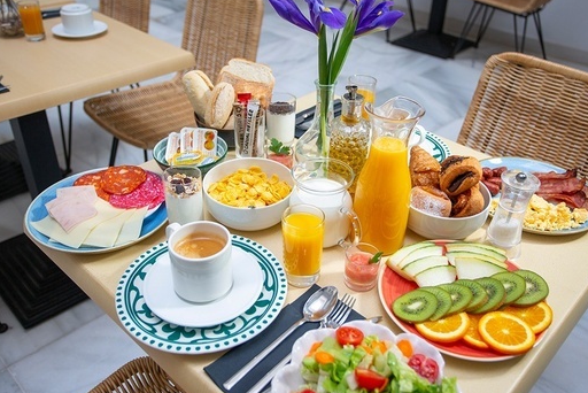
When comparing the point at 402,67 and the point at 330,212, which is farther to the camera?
the point at 402,67

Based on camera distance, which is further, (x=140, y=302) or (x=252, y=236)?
(x=252, y=236)

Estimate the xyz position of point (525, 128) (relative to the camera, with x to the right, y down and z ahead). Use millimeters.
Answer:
(704, -208, 1619)

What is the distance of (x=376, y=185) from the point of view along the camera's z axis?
102cm

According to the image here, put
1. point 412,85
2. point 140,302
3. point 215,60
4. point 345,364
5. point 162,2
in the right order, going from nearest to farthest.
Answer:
point 345,364 → point 140,302 → point 215,60 → point 412,85 → point 162,2

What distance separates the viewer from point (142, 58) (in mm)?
1853

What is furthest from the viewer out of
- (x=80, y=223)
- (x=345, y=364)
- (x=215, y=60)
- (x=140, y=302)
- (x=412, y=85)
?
(x=412, y=85)

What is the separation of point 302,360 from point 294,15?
2.15 ft

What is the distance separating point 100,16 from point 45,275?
1.07 metres

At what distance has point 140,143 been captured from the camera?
6.79 ft

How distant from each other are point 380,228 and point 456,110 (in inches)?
105

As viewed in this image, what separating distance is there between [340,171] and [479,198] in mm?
292

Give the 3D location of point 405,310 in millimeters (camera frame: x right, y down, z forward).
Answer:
(192, 196, 919)

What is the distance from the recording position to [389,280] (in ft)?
3.30

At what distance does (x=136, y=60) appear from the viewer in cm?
183

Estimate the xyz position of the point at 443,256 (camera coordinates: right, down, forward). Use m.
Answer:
(0.29, 0.12, 1.03)

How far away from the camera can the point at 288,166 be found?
1290mm

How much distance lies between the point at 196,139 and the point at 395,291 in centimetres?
62

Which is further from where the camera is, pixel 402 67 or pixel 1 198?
pixel 402 67

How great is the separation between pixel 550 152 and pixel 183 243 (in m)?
1.17

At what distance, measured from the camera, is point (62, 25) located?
205 cm

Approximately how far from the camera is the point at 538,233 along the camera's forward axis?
1.14 meters

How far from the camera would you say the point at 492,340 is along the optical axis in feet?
2.83
